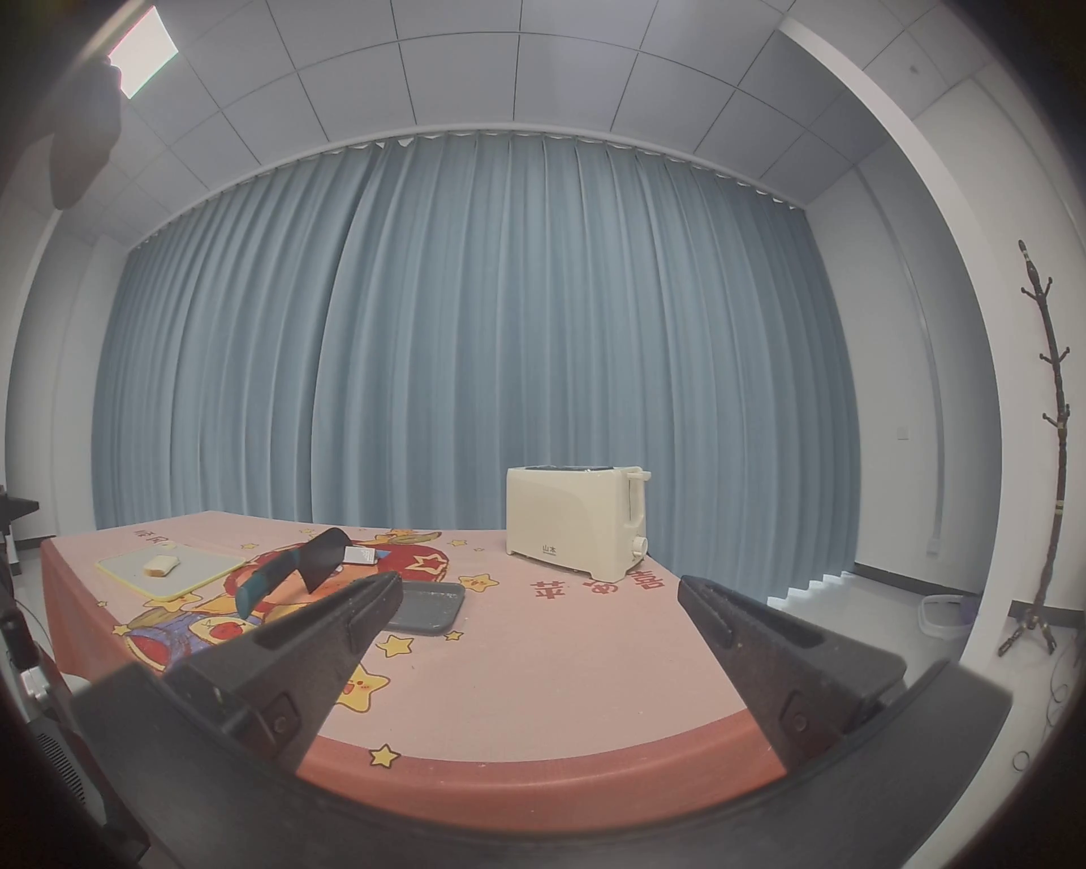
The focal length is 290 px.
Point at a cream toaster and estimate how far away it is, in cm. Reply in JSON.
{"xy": [578, 536], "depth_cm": 41.7}
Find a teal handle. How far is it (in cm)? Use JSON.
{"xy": [290, 564], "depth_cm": 26.9}
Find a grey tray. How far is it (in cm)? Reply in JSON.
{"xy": [429, 607], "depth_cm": 30.3}
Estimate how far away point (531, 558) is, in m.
0.49
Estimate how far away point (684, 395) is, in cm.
131.7
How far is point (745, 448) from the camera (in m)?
1.33
